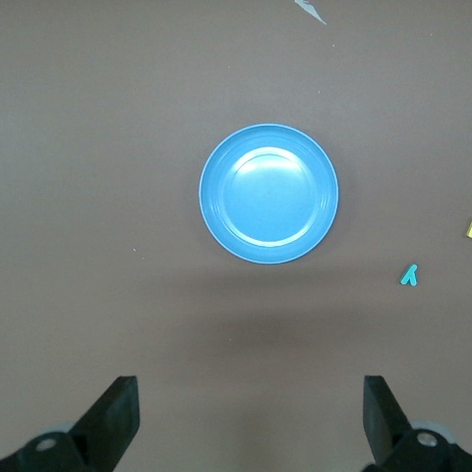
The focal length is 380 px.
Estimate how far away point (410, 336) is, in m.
0.590
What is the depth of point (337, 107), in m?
0.544
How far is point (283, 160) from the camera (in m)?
0.552
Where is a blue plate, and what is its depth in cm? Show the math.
Location: (267, 186)
Edges: (268, 124), (268, 263)
Span in pixels = 263 − 124 = 139 px
Real span ≈ 19.6 cm
Depth = focal length × real span ÷ span in pixels = 380 × 19.6 ÷ 139 = 53.6 cm
